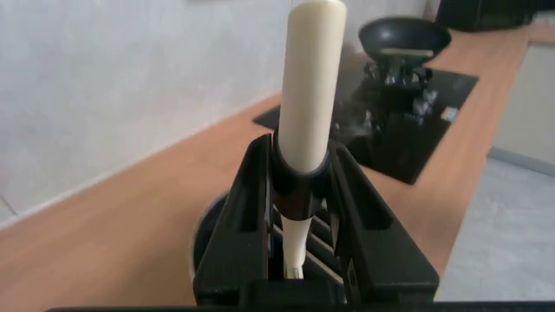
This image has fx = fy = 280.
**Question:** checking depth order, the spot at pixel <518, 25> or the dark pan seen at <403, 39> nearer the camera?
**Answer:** dark pan seen at <403, 39>

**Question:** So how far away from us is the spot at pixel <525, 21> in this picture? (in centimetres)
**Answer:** 131.8

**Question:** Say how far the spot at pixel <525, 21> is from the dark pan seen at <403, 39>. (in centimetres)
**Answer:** 85.4

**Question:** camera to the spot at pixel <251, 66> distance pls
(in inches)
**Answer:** 30.7

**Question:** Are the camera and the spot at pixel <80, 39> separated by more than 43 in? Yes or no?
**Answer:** No.

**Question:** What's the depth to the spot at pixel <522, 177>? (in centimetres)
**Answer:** 170.3

